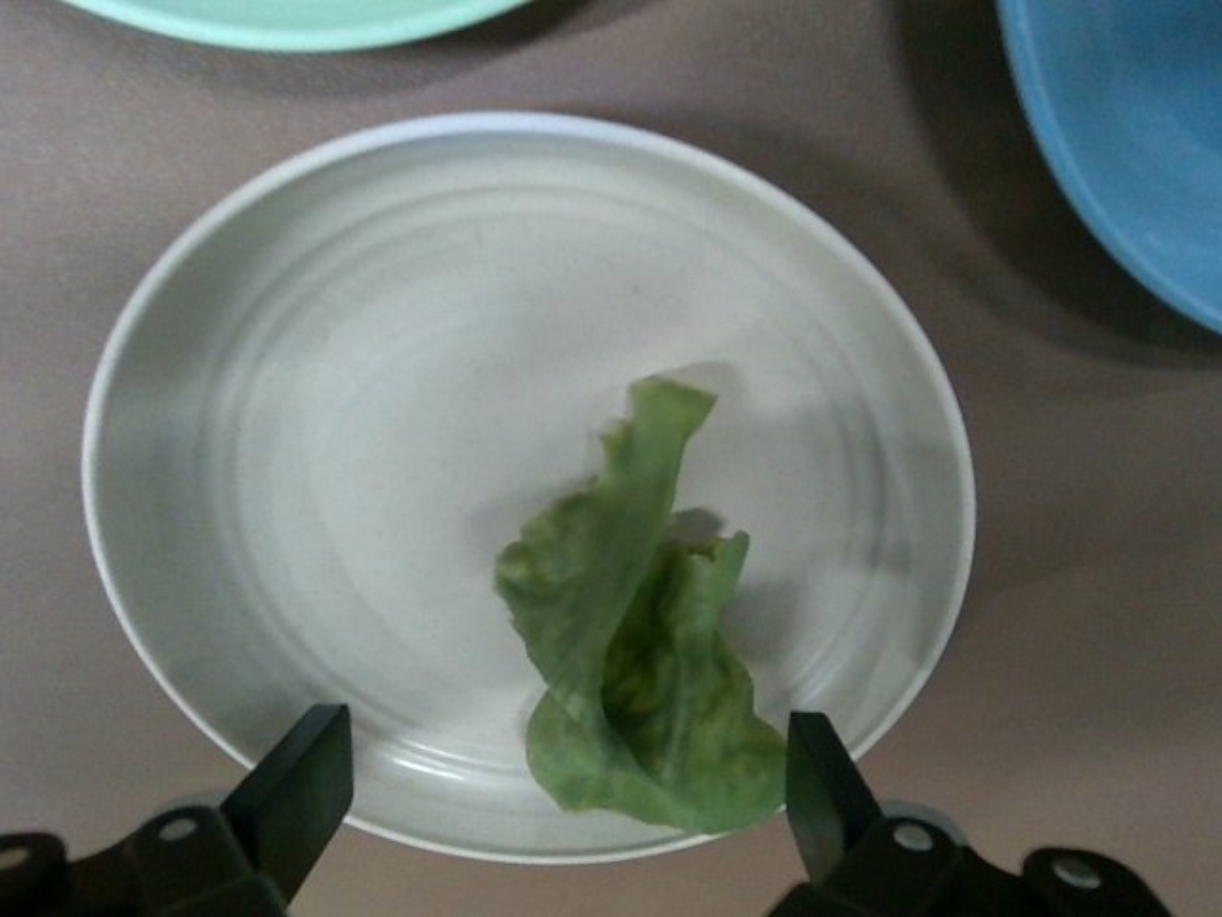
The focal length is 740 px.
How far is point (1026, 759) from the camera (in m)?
0.226
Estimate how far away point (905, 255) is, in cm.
15.5
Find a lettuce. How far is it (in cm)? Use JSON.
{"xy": [640, 660], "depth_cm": 16.6}
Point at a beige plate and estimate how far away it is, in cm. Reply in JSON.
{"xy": [287, 421], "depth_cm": 17.1}
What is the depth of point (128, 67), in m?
0.142
